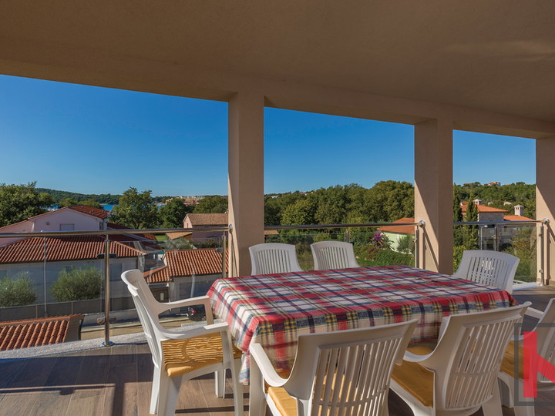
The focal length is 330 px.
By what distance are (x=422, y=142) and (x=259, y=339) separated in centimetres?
402

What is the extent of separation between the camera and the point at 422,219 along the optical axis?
15.0 feet

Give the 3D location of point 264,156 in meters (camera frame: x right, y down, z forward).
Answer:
(-0.15, -0.53, 3.40)

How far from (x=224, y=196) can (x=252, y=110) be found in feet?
3.63

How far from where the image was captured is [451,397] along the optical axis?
1.38m

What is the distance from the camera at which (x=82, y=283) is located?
271 centimetres

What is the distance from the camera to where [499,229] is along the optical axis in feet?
16.1

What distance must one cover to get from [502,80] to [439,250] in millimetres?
2131

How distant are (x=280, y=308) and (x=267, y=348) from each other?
231mm

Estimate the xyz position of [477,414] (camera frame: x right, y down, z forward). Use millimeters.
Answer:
(1128, 1175, 1954)

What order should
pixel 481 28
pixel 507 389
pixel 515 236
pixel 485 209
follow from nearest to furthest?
pixel 507 389, pixel 481 28, pixel 515 236, pixel 485 209

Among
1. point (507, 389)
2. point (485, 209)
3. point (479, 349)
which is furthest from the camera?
point (485, 209)

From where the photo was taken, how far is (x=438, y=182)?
4355 mm

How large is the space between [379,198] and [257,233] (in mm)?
15676

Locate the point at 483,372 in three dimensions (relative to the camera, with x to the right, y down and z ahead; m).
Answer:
(0.85, 0.68, 1.43)

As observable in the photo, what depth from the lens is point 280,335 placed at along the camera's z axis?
1.43 meters

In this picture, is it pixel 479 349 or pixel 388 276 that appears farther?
pixel 388 276

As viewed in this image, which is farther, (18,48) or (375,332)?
(18,48)

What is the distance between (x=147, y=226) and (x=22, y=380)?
421 inches

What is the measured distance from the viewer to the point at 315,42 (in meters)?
3.05

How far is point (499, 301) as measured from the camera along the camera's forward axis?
76.5 inches

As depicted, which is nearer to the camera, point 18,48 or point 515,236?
point 18,48

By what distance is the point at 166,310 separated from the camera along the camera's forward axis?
7.32 feet
